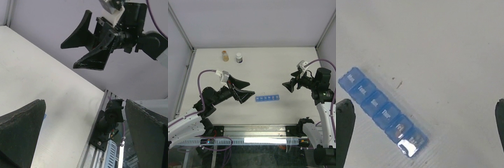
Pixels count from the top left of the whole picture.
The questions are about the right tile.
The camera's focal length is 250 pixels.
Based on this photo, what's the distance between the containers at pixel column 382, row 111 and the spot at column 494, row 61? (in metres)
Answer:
My estimate is 0.206 metres.
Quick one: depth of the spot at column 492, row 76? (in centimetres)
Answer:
Its depth is about 41.3 centimetres.
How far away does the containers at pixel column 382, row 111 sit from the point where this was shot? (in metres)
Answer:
Around 0.380 metres.
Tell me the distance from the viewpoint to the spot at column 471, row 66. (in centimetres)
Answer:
42.2 centimetres from the camera.
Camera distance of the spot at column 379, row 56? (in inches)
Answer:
Somewhere near 17.3 inches.
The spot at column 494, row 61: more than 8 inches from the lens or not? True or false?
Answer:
true
